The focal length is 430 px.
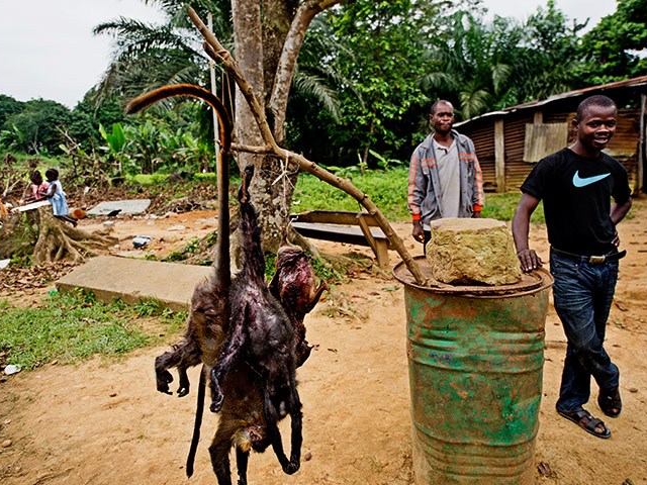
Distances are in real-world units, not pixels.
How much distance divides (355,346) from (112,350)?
2.30m

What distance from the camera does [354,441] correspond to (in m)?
2.80

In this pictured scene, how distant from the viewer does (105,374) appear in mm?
3713

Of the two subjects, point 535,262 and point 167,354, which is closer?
point 167,354

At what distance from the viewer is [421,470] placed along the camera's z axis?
227cm

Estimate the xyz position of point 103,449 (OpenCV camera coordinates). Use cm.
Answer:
(-141, 133, 277)

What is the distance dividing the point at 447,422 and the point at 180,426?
1868 millimetres

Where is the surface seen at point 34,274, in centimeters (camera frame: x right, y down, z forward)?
(-441, 49, 658)

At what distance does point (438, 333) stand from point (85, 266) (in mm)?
5362

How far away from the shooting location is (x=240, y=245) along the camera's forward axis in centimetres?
162

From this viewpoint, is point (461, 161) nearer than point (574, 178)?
No

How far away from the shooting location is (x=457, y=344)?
6.50ft

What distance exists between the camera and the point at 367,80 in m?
16.4

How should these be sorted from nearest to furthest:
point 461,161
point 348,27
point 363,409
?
point 363,409, point 461,161, point 348,27

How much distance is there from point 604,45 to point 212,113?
48.9ft

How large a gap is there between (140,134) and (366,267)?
14932mm

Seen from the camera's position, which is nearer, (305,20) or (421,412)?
(421,412)

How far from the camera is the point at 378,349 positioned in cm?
410

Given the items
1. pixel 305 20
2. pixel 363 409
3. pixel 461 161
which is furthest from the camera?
pixel 305 20

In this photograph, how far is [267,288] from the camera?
1649 millimetres

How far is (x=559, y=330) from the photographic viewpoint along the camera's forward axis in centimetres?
447

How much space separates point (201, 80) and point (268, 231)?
11.1 metres

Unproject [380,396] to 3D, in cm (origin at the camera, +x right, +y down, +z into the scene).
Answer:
(44, 118, 330)
